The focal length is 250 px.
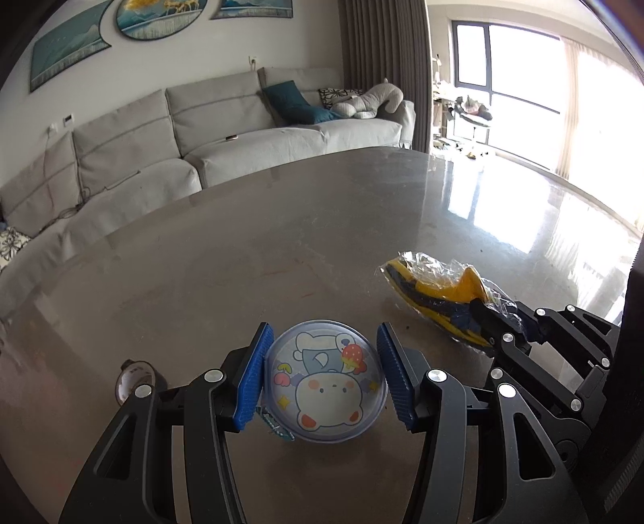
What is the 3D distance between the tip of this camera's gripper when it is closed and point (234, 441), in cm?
10.0

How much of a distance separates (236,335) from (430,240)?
0.253 metres

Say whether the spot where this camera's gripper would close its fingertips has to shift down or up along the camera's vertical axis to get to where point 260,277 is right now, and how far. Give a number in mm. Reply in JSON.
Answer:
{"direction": "up", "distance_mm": 27}

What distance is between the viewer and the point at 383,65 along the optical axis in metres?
1.663

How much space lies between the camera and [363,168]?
1.805 ft

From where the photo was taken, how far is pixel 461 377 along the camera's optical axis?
6.11 inches

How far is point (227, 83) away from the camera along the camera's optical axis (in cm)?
134.2

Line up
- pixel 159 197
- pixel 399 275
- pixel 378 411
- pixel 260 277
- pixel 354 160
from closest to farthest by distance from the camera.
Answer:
pixel 378 411 < pixel 399 275 < pixel 260 277 < pixel 354 160 < pixel 159 197

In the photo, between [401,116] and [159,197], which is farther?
[401,116]

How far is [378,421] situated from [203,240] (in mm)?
323

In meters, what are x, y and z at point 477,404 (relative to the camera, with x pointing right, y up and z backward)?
(0.052, -0.045, -0.062)

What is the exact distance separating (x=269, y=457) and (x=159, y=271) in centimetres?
27.8

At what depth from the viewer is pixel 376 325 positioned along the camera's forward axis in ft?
0.672

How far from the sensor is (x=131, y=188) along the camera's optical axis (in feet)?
2.709

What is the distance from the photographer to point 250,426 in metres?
0.141

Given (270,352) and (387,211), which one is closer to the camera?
(270,352)

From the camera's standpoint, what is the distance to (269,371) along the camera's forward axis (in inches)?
3.64

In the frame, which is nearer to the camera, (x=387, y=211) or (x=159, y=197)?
(x=387, y=211)

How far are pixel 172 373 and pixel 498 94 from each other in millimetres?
4258

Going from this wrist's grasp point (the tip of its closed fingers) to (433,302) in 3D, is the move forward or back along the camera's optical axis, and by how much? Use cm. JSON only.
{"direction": "forward", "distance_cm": 4.8}

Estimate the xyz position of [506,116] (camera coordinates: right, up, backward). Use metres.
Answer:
(2.657, 2.218, -2.312)

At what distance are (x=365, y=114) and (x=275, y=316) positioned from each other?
184.7cm

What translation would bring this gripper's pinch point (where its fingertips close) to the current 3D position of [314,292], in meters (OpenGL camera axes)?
(-0.008, 0.013, -0.111)

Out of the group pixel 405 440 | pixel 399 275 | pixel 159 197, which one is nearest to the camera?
pixel 405 440

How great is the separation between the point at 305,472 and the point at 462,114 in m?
3.569

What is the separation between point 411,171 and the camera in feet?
1.729

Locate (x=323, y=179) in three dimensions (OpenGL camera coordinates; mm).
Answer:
(0, 192, -499)
